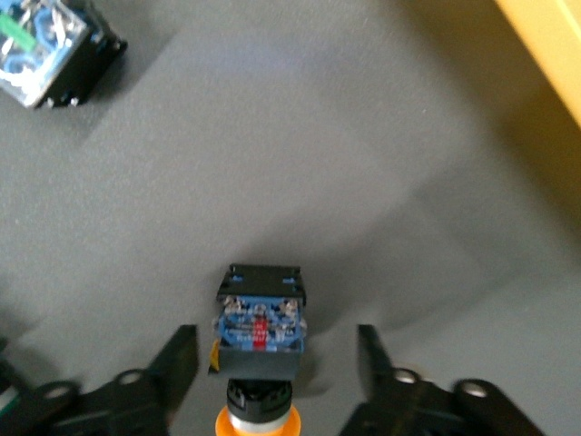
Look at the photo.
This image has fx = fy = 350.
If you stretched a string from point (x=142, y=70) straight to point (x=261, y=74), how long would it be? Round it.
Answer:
0.05 metres
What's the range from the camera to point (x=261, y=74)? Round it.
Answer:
0.14 metres
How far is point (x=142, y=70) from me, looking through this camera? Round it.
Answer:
0.13 metres
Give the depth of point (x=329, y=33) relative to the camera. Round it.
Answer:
0.13 metres
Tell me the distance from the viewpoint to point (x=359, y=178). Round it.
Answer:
0.15 metres
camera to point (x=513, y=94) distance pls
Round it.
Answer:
0.14 metres
